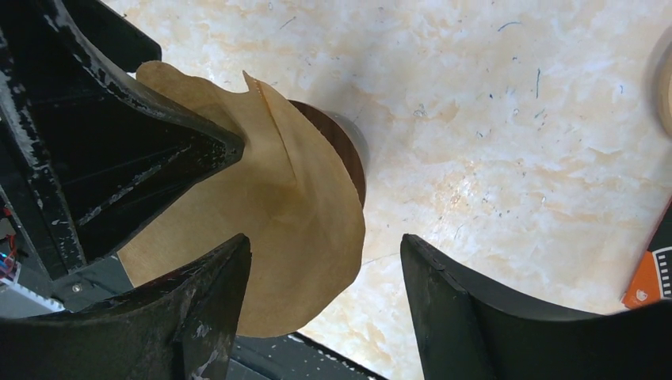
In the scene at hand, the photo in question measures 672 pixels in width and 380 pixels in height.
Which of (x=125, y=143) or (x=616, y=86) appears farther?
(x=616, y=86)

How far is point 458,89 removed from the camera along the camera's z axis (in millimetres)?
304

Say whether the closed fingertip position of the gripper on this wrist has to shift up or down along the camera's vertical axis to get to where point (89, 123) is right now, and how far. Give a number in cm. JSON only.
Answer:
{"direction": "up", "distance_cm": 3.9}

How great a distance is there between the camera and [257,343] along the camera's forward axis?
390mm

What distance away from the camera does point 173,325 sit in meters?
0.075

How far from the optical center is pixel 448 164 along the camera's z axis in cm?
31.9

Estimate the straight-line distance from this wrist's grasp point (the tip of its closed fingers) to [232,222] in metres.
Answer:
0.048

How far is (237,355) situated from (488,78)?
395 millimetres

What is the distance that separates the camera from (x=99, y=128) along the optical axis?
0.304ft

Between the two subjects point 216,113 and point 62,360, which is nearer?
point 62,360

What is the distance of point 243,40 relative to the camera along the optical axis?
0.323 metres

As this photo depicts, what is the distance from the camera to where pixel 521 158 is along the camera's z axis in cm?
30.8

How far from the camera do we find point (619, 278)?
0.316 metres

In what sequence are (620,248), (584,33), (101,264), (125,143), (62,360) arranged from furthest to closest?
1. (101,264)
2. (620,248)
3. (584,33)
4. (125,143)
5. (62,360)

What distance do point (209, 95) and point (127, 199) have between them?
51mm

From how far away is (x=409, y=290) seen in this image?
0.135 m

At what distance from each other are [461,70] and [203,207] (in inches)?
9.83

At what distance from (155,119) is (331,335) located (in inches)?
12.92

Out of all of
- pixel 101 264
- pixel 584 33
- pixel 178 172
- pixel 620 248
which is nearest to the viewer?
pixel 178 172

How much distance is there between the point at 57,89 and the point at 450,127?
29.0cm

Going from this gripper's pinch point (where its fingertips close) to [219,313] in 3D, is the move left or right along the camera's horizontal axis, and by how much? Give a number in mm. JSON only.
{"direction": "left", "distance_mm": 32}

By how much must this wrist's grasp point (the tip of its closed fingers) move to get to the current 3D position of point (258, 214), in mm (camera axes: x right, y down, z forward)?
(-33, -10, 14)

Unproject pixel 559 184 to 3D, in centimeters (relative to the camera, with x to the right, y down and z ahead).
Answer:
(20.2, -0.8, 30.7)

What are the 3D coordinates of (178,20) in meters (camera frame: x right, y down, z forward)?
(-0.152, -0.166, 0.328)

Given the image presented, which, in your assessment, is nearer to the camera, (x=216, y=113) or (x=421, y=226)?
(x=216, y=113)

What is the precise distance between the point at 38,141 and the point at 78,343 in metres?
0.057

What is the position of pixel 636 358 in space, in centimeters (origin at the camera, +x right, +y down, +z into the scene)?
(3.6, 2.0, 4.0)
